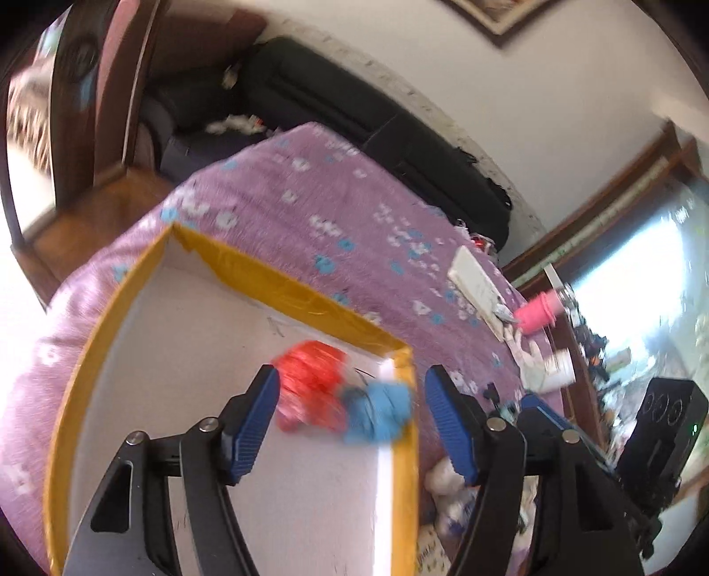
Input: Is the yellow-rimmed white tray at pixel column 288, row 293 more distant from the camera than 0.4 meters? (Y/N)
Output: N.
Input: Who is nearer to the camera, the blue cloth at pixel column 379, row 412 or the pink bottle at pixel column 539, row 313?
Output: The blue cloth.
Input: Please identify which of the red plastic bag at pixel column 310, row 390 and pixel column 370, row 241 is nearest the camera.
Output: The red plastic bag at pixel column 310, row 390.
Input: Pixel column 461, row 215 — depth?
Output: 1.45 meters.
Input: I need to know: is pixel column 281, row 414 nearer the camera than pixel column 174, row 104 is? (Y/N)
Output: Y.
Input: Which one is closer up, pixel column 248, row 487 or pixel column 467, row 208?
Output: Pixel column 248, row 487.
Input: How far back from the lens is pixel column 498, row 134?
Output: 1.27 meters.
